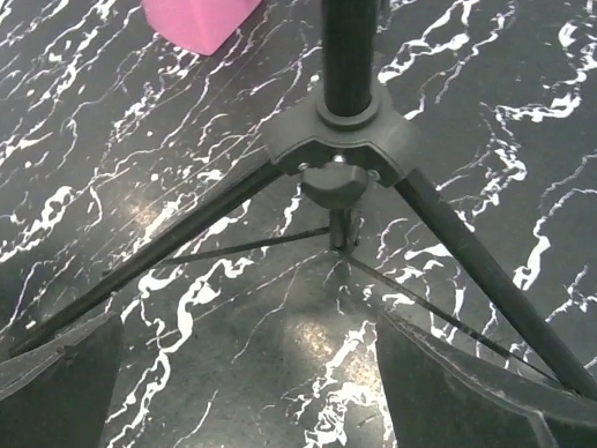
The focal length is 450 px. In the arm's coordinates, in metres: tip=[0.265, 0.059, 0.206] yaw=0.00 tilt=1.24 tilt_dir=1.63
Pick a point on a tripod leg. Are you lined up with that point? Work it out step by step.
Tripod leg: at (253, 176)
Going straight down, the gripper lands at: (295, 389)
Offset right in the picture ≈ -0.004 m
Offset up in the picture ≈ 0.079 m
Picture right, in the arm's axes = (cos(yaw), sin(yaw)) = (cos(0.00), sin(0.00)) = (1.000, 0.000)
Picture up, in the arm's axes = (-sin(yaw), cos(yaw)) = (0.000, 1.000)
Move = offset right · picture right + offset up · picture up = -0.004 · (1.000, 0.000) + 0.079 · (0.000, 1.000) = (-0.004, 0.079) m
Target = tip + move = (0.265, 0.059) + (-0.004, 0.079) = (0.261, 0.138) m
Length of the move = √((-0.004)² + 0.079²) = 0.079 m
Lined up (within 0.02 m)? 0.079 ≥ 0.02, so no
